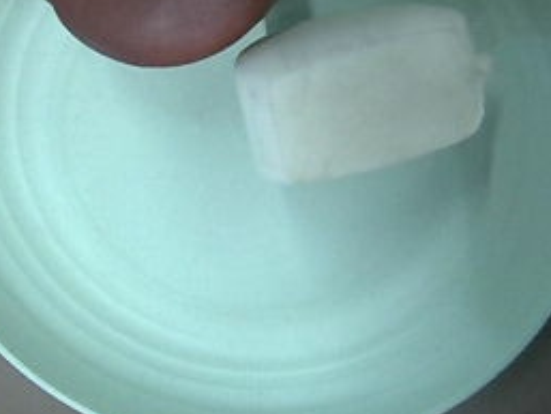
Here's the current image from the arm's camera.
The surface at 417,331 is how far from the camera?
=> 12.5 inches
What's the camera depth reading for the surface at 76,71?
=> 11.6 inches
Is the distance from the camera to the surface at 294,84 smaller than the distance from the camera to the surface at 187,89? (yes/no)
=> Yes
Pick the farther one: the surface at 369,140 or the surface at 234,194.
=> The surface at 234,194
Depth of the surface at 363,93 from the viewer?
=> 9.8 inches
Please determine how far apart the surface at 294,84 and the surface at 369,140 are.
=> 1.0 inches
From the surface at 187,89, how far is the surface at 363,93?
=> 2.6 inches
